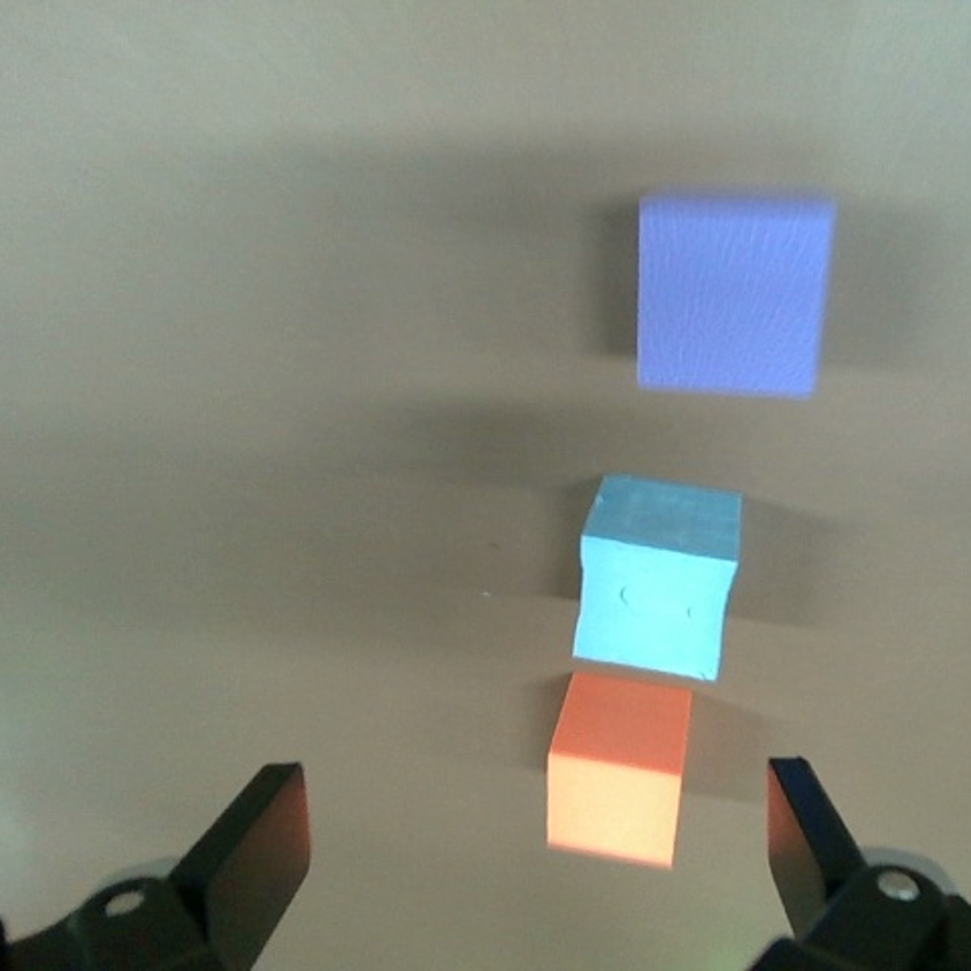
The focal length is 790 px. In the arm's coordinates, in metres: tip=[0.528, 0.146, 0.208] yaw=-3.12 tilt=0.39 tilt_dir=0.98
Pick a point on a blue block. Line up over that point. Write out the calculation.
Blue block: pixel (658, 541)
Where the gripper would land: (668, 428)
Gap right in the image: about 0.003 m
Gap up in the image: about -0.031 m
Image right, in the arm's axes = (cos(yaw), sin(yaw)) = (cos(-3.12), sin(-3.12)) = (-1.000, -0.022)
Image up, in the arm's axes = (-sin(yaw), cos(yaw)) = (0.022, -1.000)
Move = gap right * image right + gap up * image up = 0.003 * (-1.000, -0.022) + (-0.031) * (0.022, -1.000) = (-0.004, 0.031) m
Goal = tip + move = (0.528, 0.146) + (-0.004, 0.031) = (0.524, 0.177) m
Length of the move = sqrt((-0.004)^2 + 0.031^2) = 0.031 m
Already lined up (within 0.02 m)? 0.031 >= 0.02, so no
